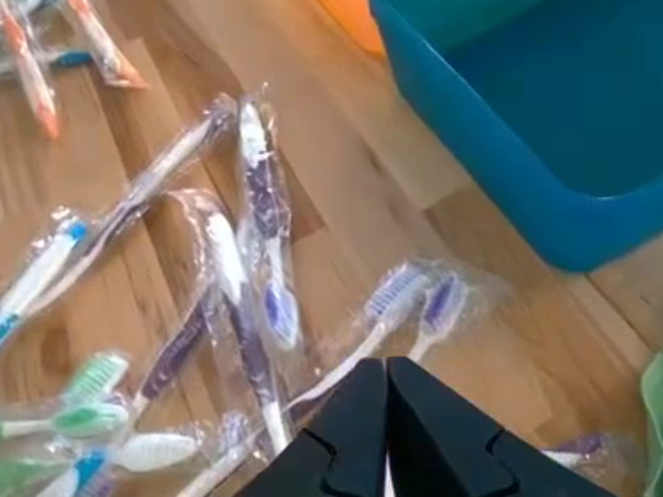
Gripper needs to go left or right to reach the toothbrush at (13, 307)?
Left.
Tell me the gap between the fingertips and the blue tray at (619, 82).
269 mm.
Would the gripper still be short of the toothbrush at (13, 307) after advancing 200 mm in the direction it points?
No.
